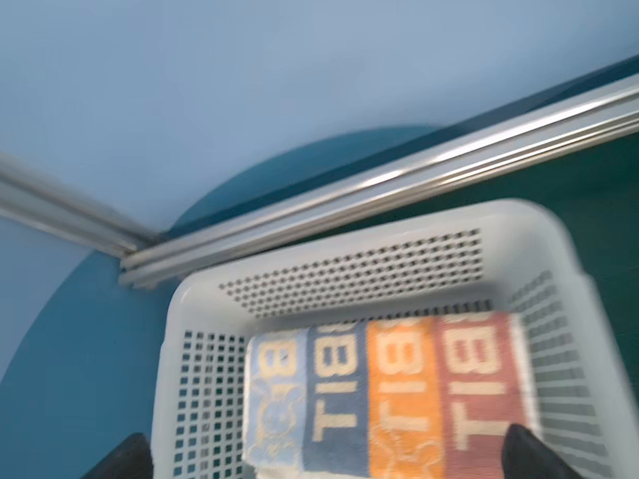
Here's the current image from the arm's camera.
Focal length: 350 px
How far in front of the end effector tip, along its axis, is the towel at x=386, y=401, in millimetres?
Answer:
142
Report the depth value at the white basket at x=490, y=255. Use millimetres.
Answer:
285
How far must the arm move sideways so the gripper is aligned with the white basket, in millimetres?
Answer:
right: 139
How much left-right adjustment before the fingers are lined up with the towel, in millimetres?
Answer:
right: 56
